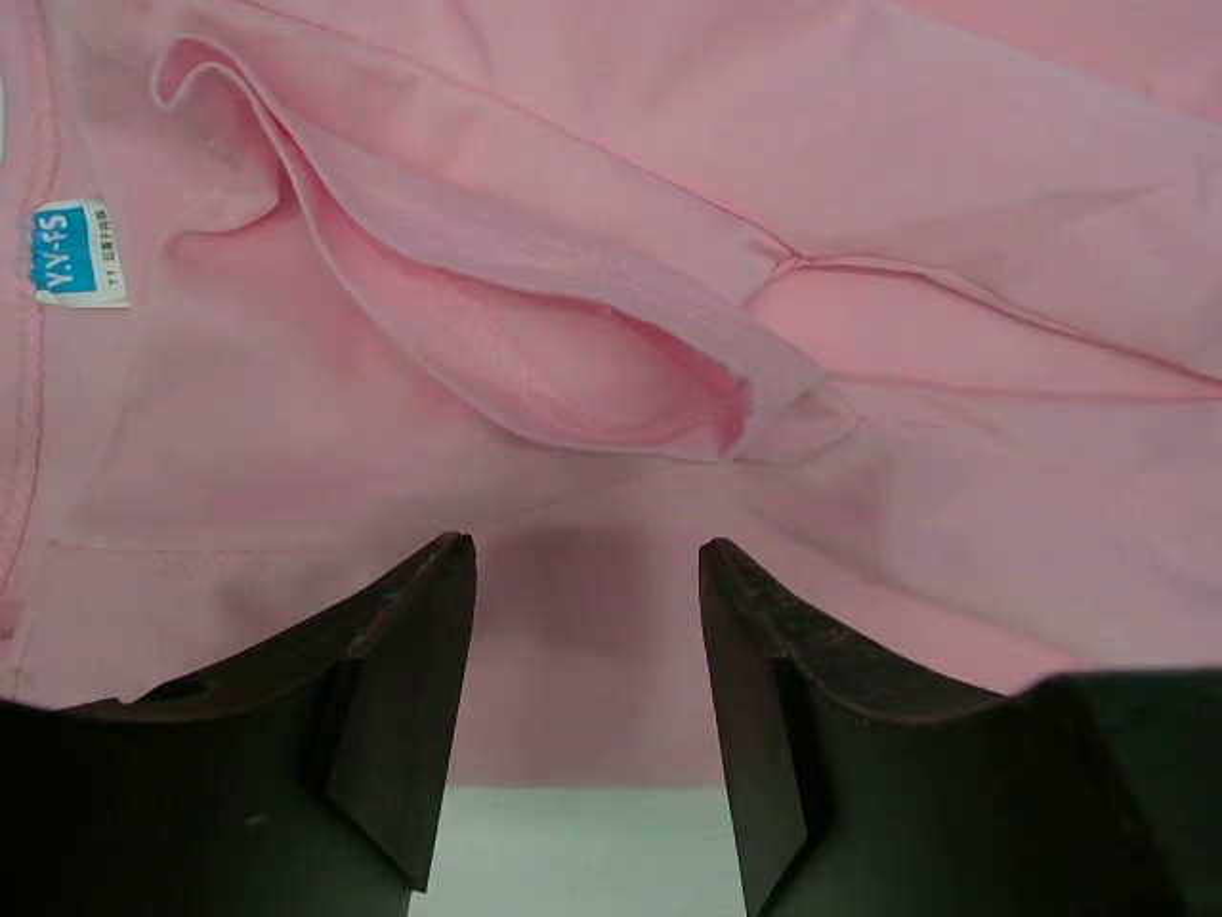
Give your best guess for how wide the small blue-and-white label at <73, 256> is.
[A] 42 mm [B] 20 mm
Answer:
B
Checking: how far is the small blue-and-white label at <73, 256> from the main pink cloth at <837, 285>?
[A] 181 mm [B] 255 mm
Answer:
A
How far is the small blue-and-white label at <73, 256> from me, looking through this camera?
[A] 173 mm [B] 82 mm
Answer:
A
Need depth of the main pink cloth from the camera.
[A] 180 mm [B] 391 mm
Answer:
A
